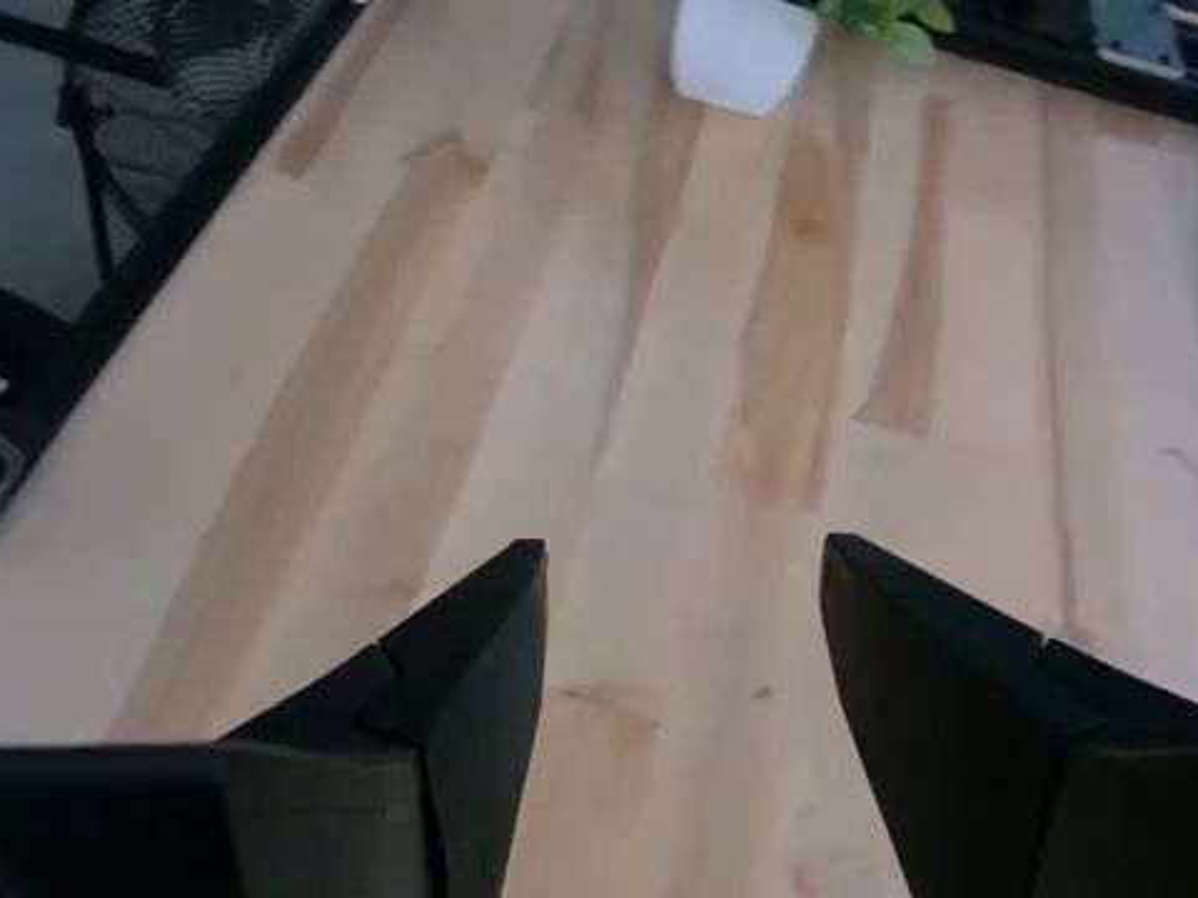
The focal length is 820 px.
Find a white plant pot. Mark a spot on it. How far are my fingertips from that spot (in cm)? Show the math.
Where the fingertips would meet: pixel (704, 585), depth ≈ 10.9 cm
White plant pot: pixel (742, 38), depth ≈ 38.4 cm
Ahead = object depth - fingertip depth = 38.4 - 10.9 = 27.5 cm
Right of the fingertips ≈ 4.5 cm
Down from the fingertips ≈ -21.2 cm
Distance = √(ahead² + right² + down²) = √(27.5² + 4.5² + (-21.2)²) = 35.0 cm
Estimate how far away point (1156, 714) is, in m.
0.06
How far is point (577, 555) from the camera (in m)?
0.29
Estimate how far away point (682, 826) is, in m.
0.25
